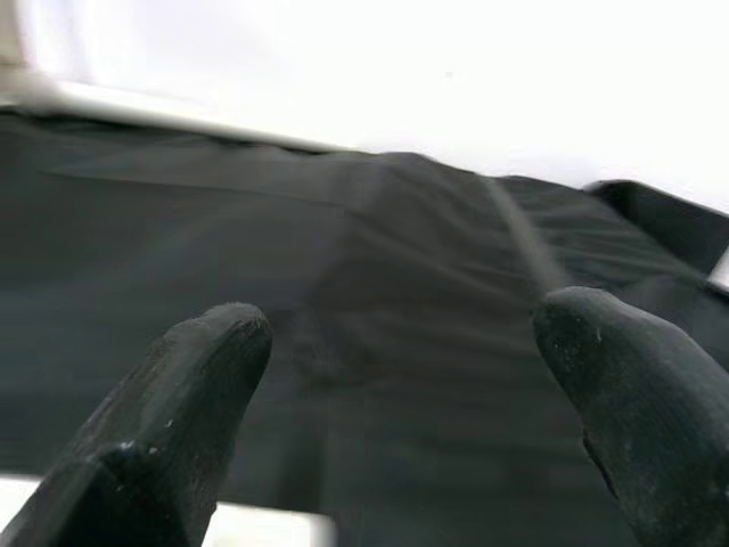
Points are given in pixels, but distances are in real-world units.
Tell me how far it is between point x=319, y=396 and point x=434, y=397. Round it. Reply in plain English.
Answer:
~4cm
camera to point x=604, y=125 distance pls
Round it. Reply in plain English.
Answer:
54cm or so.
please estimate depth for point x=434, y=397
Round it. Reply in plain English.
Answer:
Roughly 18cm from the viewpoint.
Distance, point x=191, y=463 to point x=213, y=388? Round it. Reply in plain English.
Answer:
Best guess: 1cm.
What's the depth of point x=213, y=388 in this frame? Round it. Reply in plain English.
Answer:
Estimated at 7cm.
